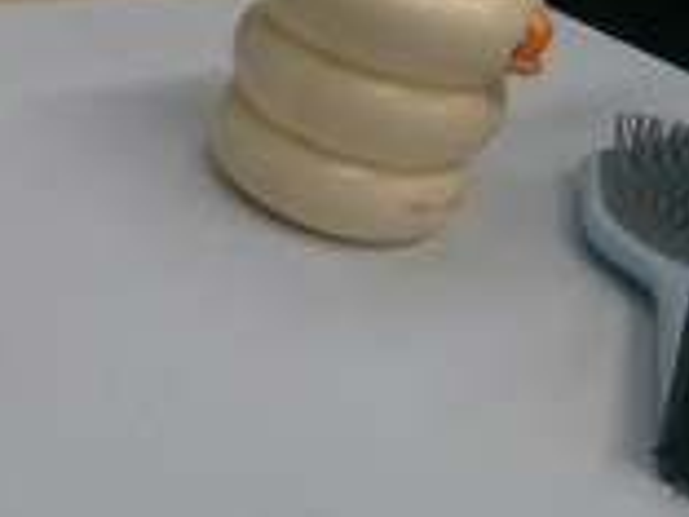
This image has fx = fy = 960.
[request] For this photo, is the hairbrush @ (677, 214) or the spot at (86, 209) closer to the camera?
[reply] the spot at (86, 209)
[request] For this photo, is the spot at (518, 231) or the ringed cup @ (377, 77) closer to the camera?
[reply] the ringed cup @ (377, 77)
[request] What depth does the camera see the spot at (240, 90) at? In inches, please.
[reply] 14.2 in
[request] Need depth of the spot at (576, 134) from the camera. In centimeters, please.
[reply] 53.3 cm
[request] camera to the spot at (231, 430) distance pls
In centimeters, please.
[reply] 26.4 cm
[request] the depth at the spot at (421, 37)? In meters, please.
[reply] 0.318 m
